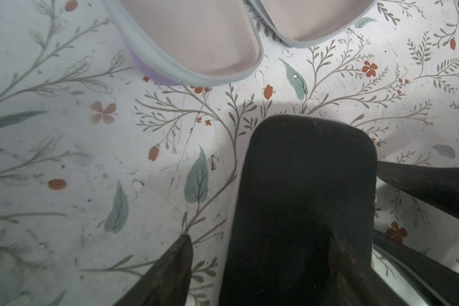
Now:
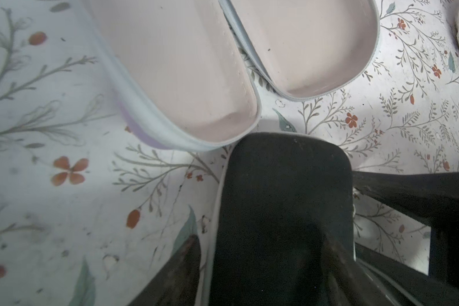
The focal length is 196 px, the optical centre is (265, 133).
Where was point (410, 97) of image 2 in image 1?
[450, 41]
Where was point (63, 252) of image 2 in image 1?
[103, 174]
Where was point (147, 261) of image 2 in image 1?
[166, 188]
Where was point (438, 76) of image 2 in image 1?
out of view
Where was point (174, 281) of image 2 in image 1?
on the gripper
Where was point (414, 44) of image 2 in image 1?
out of view
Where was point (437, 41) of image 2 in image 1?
out of view
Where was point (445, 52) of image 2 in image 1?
out of view
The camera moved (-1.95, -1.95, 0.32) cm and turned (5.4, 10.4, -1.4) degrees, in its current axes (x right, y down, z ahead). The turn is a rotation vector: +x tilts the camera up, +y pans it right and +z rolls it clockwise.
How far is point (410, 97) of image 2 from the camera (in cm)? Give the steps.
In image 1: (450, 41)
Lens distortion: small, but non-square pixels can throw off triangulation
Depth ≈ 20.6 cm
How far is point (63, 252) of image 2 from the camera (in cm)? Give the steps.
In image 1: (103, 174)
Lens distortion: small, but non-square pixels can throw off triangulation
Depth ≈ 8.2 cm
